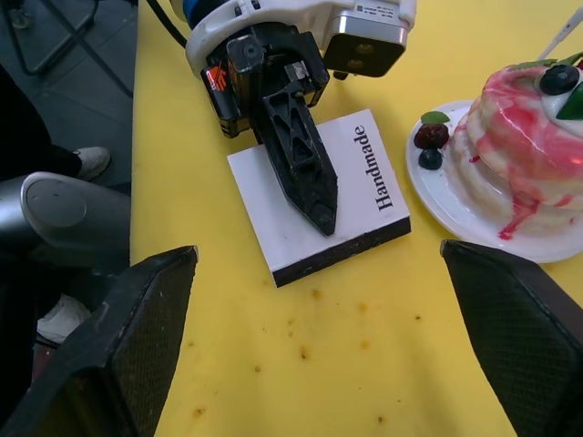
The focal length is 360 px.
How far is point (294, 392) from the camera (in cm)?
16.3
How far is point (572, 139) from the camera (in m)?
0.152
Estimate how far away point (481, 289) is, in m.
0.084
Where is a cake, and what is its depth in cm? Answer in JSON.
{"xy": [513, 158], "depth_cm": 16.7}
